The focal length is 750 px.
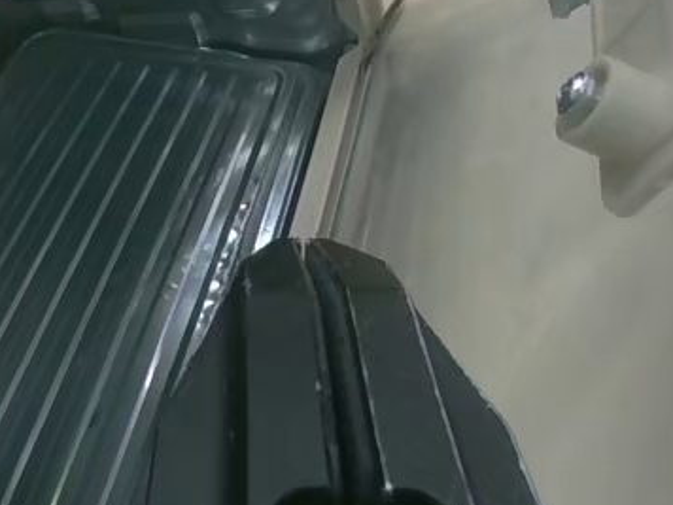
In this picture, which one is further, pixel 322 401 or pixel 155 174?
pixel 155 174

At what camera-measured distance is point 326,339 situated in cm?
7.3

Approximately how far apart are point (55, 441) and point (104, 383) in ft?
0.082

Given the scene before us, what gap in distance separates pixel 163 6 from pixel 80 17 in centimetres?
5.0

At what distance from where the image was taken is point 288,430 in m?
0.063

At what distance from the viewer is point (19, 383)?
256 millimetres

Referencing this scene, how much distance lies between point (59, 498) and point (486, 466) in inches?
8.02

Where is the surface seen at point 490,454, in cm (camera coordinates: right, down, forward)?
(1.3, 1.7, 6.6)

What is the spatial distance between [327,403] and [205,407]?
0.036 feet

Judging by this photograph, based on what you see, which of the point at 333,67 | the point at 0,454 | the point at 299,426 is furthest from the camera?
the point at 333,67

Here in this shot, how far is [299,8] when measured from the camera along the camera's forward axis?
1.045 ft

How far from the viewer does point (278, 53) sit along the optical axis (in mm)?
340

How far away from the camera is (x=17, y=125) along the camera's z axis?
0.332 metres

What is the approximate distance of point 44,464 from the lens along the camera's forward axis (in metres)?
0.238

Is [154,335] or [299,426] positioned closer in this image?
[299,426]

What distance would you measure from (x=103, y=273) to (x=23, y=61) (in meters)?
0.144

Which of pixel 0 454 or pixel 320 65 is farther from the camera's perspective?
pixel 320 65

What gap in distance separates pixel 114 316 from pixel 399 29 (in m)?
0.181

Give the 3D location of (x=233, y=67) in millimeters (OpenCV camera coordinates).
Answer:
(-47, -85, 335)

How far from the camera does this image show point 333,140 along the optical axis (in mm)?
310

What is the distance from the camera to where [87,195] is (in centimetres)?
30.5

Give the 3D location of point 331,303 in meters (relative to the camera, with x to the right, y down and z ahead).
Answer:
(-0.001, 0.005, 0.077)

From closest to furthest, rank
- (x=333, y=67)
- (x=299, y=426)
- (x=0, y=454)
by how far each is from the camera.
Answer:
(x=299, y=426) < (x=0, y=454) < (x=333, y=67)
